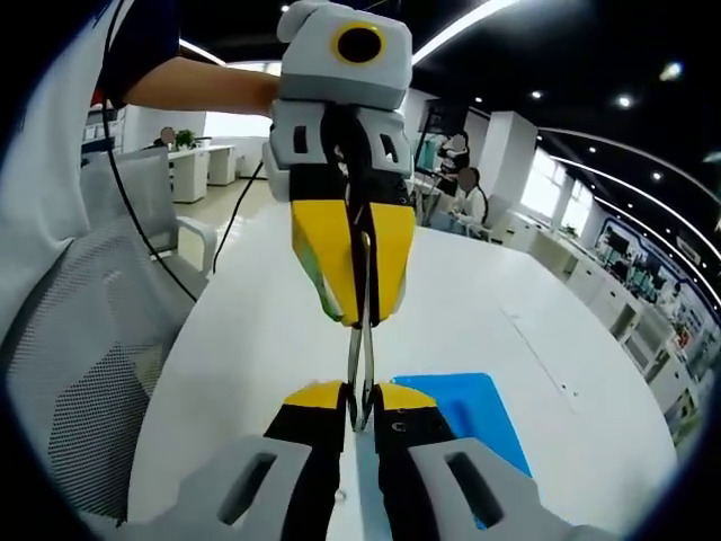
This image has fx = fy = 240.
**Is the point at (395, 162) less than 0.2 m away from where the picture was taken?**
Yes.

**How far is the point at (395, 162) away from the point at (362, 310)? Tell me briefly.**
roughly 0.076 m

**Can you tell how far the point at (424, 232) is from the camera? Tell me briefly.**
0.792 m from the camera.

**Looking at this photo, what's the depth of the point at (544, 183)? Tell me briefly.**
Estimated at 3.927 m.

